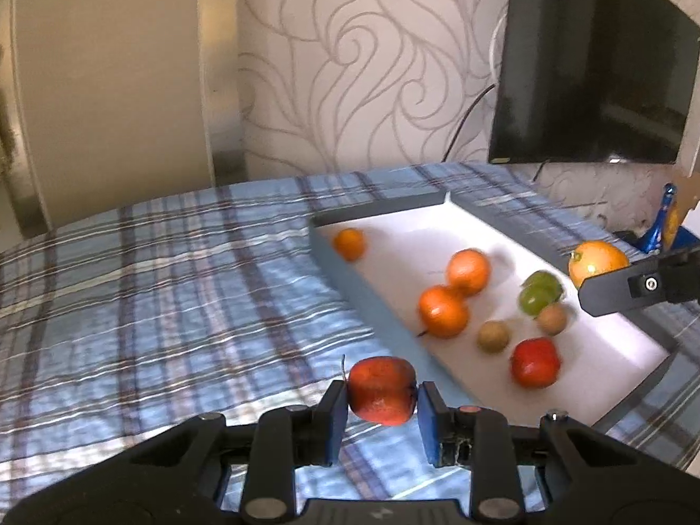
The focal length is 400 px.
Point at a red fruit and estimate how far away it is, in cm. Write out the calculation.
Position in the image: (379, 383)
Endpoints: (381, 356), (381, 424)
Size in pixels = 424 - 356 = 68 px
True size ~ 2.7 cm
Distance = focal length * true size / size in pixels = 400 * 2.7 / 68 = 15.9 cm
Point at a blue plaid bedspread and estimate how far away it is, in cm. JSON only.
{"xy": [124, 323], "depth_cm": 29.7}
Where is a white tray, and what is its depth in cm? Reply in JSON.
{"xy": [605, 354], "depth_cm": 28.5}
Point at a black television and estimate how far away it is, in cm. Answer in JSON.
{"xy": [599, 56], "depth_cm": 67.2}
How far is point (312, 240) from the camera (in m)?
0.371
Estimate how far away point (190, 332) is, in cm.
29.6
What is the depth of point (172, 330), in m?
0.296
